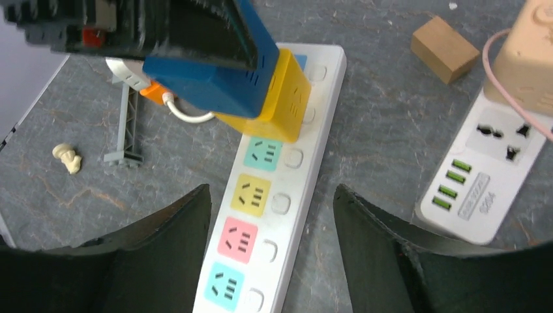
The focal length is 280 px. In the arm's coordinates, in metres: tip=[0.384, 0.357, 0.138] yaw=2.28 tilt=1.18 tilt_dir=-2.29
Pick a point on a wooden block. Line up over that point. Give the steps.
Wooden block: at (440, 47)
Where the gripper would land: (318, 209)
Gap right in the picture ≈ 0.114 m
Gap up in the picture ≈ 0.127 m
Picture right, in the arm's axes = (cos(yaw), sin(yaw)) = (cos(2.28), sin(2.28)) = (-0.651, 0.759)
Picture up, in the arm's axes = (-sin(yaw), cos(yaw)) = (-0.759, -0.651)
Move = gap right × picture right + gap up × picture up = 0.114 × (-0.651, 0.759) + 0.127 × (-0.759, -0.651) = (-0.171, 0.004) m
New position = tip + move = (0.384, 0.357) + (-0.171, 0.004) = (0.213, 0.361) m
Length of the move = √((-0.171)² + 0.004²) = 0.171 m
Lined up before moving (within 0.02 m)? 0.171 ≥ 0.02, so no
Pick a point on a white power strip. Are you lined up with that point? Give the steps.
White power strip: at (258, 229)
Where the gripper would land: (318, 209)
Gap right in the picture ≈ -0.048 m
Gap up in the picture ≈ -0.019 m
Picture right, in the arm's axes = (cos(yaw), sin(yaw)) = (cos(2.28), sin(2.28)) = (-0.651, 0.759)
Picture up, in the arm's axes = (-sin(yaw), cos(yaw)) = (-0.759, -0.651)
Move = gap right × picture right + gap up × picture up = -0.048 × (-0.651, 0.759) + (-0.019) × (-0.759, -0.651) = (0.046, -0.024) m
New position = tip + move = (0.384, 0.357) + (0.046, -0.024) = (0.430, 0.333) m
Length of the move = √(0.046² + (-0.024)²) = 0.052 m
Lined up (within 0.02 m)? 0.052 ≥ 0.02, so no
